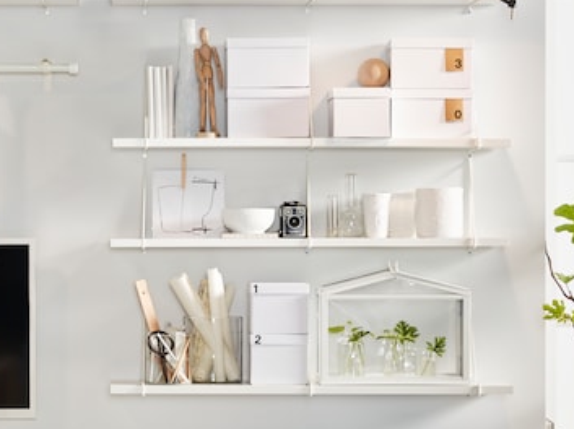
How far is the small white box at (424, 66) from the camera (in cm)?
373.6
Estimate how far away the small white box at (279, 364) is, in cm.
368.6
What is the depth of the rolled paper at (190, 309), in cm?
370.7
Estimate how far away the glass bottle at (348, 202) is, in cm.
377.1
